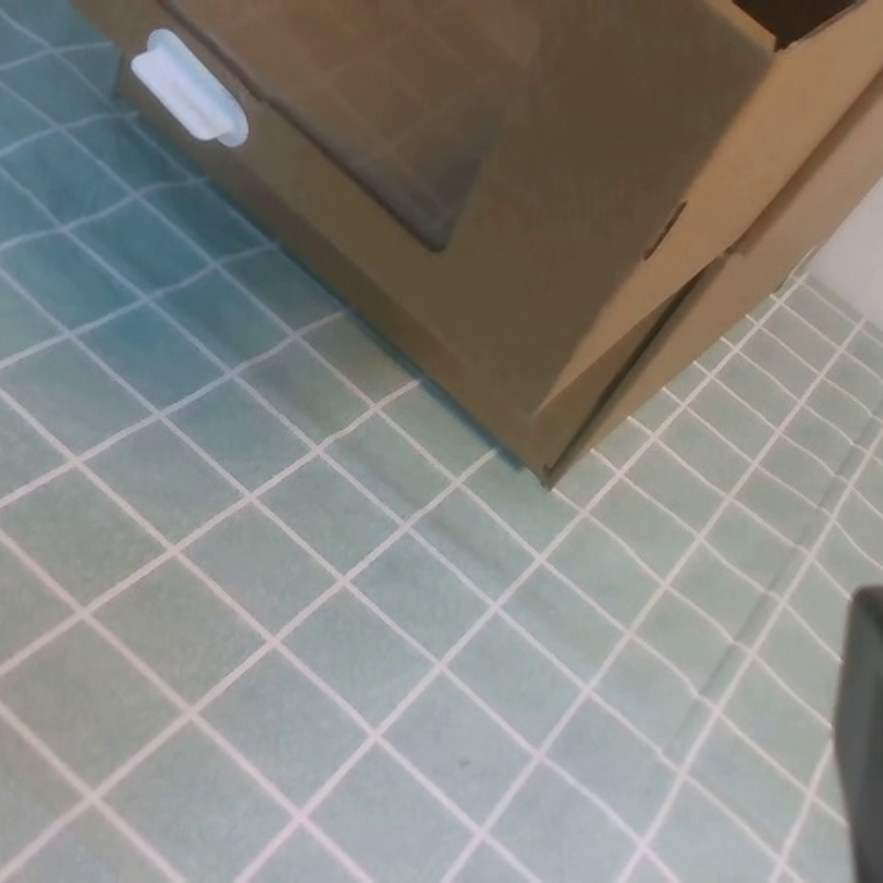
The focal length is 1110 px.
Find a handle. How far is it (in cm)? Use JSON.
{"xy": [186, 91], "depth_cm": 30.0}
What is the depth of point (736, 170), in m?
0.267
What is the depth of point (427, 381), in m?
0.501
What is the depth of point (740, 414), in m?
0.594
